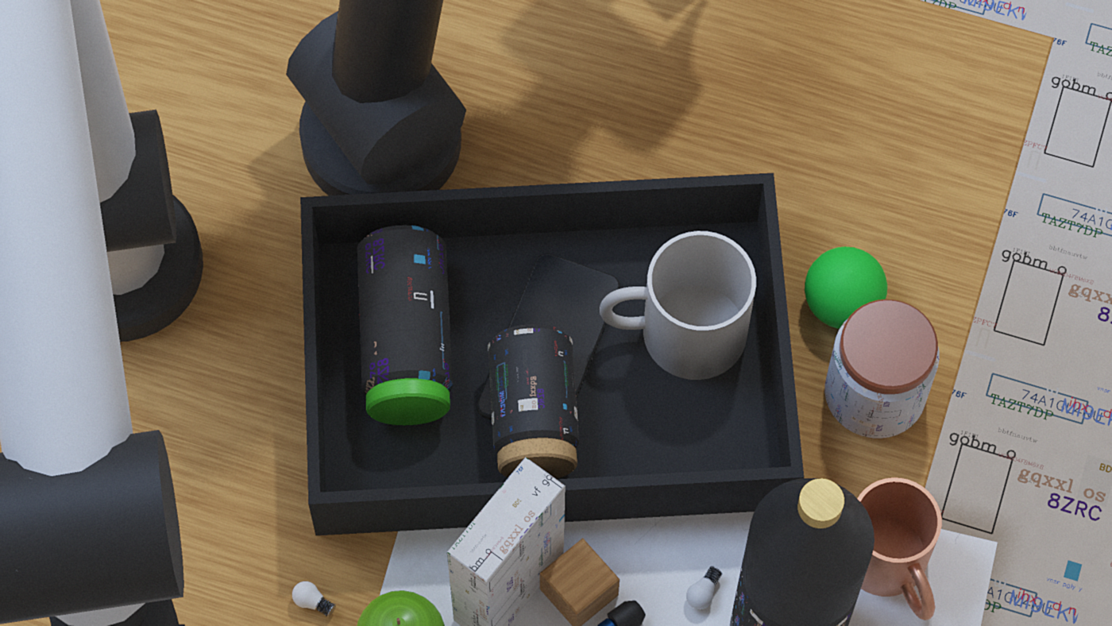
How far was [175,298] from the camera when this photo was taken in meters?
2.273

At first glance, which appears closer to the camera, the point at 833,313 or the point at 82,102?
the point at 82,102

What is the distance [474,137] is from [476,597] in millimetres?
452

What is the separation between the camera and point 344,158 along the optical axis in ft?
7.614

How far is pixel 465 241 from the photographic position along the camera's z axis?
2.324m

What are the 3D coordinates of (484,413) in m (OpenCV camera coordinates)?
(-0.057, 0.080, 2.256)

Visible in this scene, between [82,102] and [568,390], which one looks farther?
[568,390]

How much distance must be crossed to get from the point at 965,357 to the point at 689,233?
913 mm

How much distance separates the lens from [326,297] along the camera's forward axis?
2303 mm

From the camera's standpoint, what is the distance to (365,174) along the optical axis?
2258mm

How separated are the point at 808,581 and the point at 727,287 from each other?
1.278ft

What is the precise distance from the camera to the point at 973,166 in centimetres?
235.9

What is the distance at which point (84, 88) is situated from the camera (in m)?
2.007

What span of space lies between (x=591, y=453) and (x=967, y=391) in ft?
2.924

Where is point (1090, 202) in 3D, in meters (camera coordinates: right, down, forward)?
(0.592, -0.122, 3.129)

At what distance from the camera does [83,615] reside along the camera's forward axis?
5.735 feet
